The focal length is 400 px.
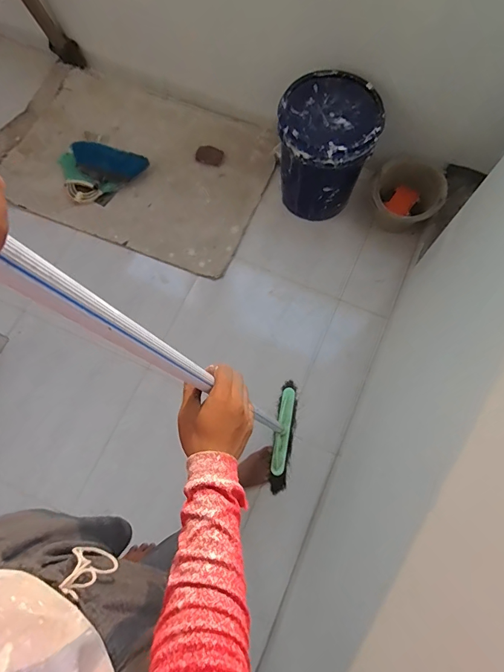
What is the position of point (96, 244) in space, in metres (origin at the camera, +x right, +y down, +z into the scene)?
(-0.571, -0.337, 1.462)

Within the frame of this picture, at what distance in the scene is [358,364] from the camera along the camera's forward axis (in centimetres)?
133.4

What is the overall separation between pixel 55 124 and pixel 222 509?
1.73 meters

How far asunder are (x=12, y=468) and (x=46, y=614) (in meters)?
1.02

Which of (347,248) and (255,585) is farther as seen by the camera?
(347,248)

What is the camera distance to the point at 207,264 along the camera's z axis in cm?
142.5

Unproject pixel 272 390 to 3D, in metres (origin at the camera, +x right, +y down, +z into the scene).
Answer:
(0.073, 0.191, 1.384)

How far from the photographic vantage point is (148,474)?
122.8 centimetres

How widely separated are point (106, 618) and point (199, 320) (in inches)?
41.97

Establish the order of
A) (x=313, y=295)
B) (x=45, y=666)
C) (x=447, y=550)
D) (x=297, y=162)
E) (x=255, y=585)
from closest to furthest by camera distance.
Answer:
(x=45, y=666) → (x=447, y=550) → (x=255, y=585) → (x=297, y=162) → (x=313, y=295)

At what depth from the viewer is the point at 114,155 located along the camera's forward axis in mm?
1509

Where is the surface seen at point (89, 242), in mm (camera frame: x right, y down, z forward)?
(-596, -343, 1458)

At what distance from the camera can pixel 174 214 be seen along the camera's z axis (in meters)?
1.50

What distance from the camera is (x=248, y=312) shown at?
4.700 ft

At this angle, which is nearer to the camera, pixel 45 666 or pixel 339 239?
pixel 45 666

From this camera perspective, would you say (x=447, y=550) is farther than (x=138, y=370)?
No

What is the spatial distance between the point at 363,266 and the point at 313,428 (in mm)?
599

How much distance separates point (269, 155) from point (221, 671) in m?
1.58

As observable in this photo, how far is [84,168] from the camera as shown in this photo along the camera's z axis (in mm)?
1492

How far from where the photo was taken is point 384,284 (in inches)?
54.45

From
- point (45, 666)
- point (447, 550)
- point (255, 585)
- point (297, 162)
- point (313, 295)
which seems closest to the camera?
point (45, 666)

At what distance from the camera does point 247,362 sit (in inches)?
55.97

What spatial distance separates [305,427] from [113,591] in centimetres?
91.4
